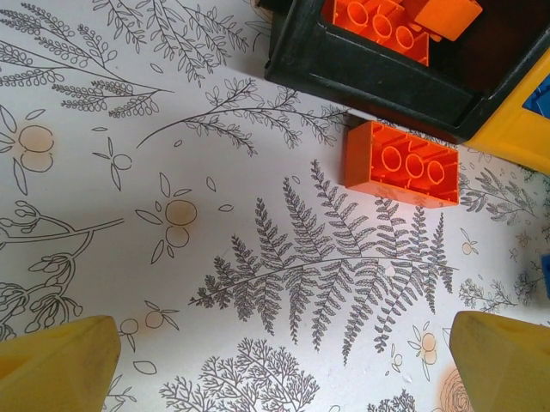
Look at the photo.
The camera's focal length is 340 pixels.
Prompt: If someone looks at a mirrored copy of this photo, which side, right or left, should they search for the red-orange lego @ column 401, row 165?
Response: left

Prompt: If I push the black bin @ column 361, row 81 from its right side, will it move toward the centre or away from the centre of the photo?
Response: toward the centre

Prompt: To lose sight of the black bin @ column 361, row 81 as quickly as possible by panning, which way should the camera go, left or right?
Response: left

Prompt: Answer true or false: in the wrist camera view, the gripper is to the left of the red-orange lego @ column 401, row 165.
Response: true

